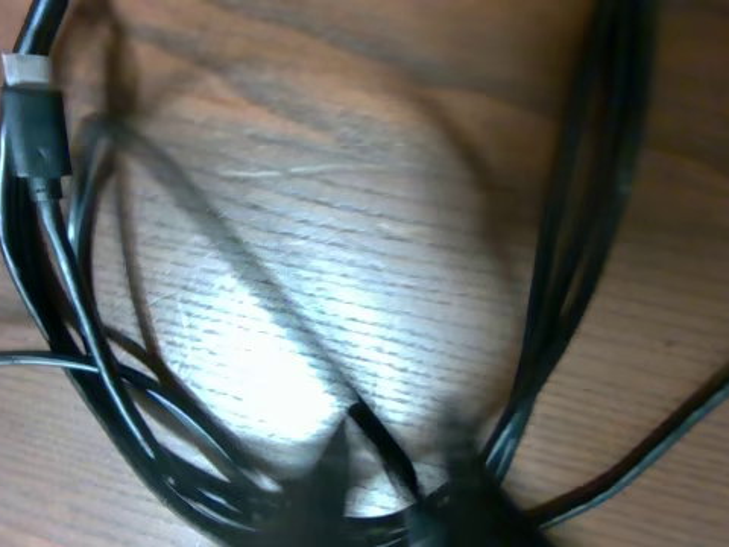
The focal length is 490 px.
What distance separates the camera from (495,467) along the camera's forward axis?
0.147 m

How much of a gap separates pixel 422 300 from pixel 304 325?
0.117ft

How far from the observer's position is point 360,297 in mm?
140

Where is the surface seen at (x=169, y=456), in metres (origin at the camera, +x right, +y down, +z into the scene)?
(-0.065, 0.061, 0.168)

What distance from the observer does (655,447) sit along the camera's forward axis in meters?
0.139

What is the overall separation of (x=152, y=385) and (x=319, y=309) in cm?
6.2

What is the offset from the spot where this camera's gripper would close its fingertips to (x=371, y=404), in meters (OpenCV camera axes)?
(-0.001, 0.005, 0.055)

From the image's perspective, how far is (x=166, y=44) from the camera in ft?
0.416

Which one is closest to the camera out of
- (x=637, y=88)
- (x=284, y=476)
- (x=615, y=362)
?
(x=637, y=88)

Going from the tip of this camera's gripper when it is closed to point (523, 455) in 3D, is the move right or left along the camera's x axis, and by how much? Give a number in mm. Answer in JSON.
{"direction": "right", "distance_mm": 44}

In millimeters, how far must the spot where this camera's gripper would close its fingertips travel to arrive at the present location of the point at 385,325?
50

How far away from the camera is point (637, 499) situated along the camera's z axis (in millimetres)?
145

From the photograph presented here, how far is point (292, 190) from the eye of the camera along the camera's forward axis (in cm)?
13.4

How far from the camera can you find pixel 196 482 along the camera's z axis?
16.8 cm

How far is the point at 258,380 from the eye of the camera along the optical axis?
15.3 cm

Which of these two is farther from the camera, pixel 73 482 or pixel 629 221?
pixel 73 482

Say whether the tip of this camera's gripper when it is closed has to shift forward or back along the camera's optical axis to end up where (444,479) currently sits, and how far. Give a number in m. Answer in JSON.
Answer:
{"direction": "back", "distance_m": 0.028}

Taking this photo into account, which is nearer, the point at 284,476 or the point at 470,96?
the point at 470,96

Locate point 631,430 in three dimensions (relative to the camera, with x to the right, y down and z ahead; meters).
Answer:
(0.077, 0.045, 0.139)

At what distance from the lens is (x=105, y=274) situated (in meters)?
0.150

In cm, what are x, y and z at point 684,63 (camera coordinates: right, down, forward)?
(7.4, -4.9, 11.0)

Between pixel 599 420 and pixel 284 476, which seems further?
pixel 284 476

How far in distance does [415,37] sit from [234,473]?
0.471ft

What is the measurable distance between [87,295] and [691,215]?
168 mm

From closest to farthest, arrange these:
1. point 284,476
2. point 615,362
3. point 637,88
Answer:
point 637,88 < point 615,362 < point 284,476

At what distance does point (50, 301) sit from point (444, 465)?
13.9 cm

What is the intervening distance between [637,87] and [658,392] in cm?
8.2
